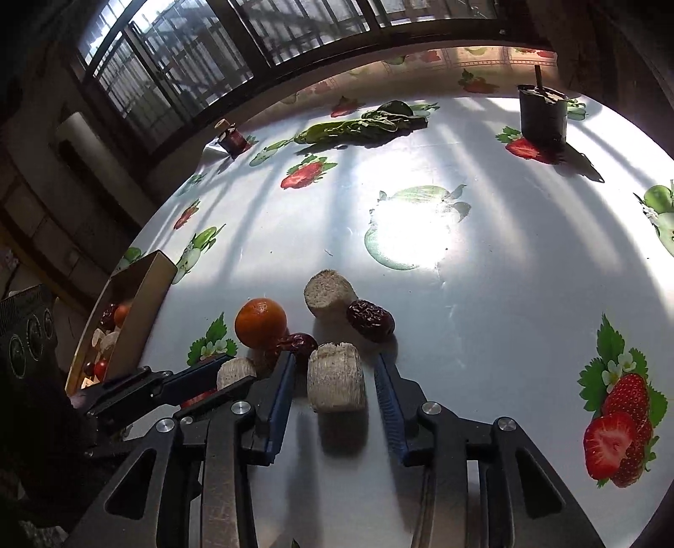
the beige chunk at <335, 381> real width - 2.5 cm
